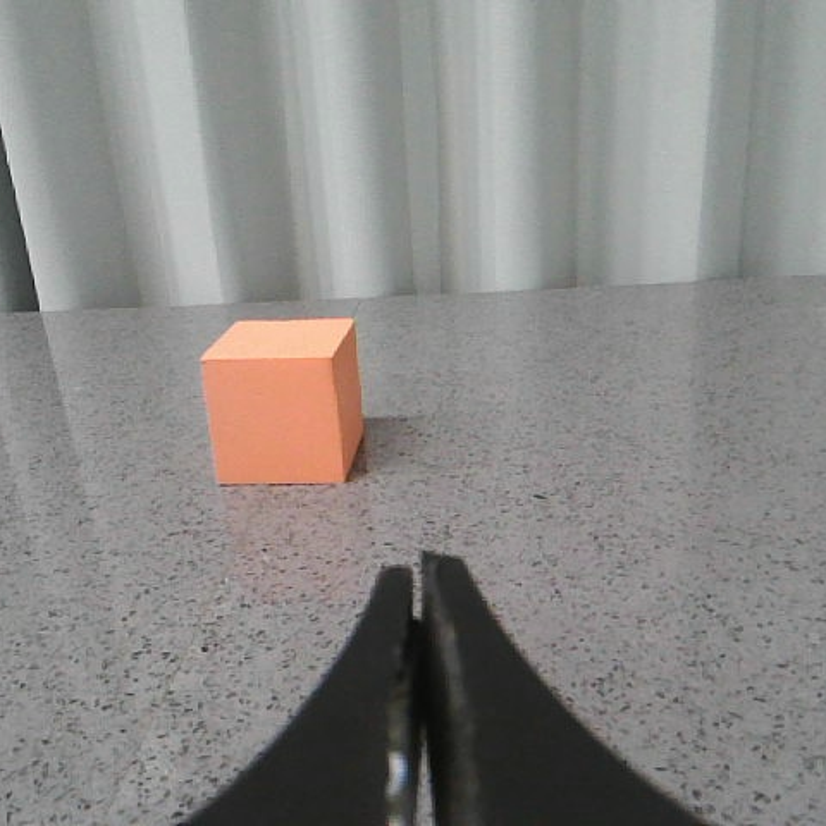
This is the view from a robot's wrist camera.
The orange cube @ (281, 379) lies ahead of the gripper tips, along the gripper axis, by 25.3 cm.
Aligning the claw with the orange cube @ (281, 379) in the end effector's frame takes 6.1 cm to the left and 5.4 cm down.
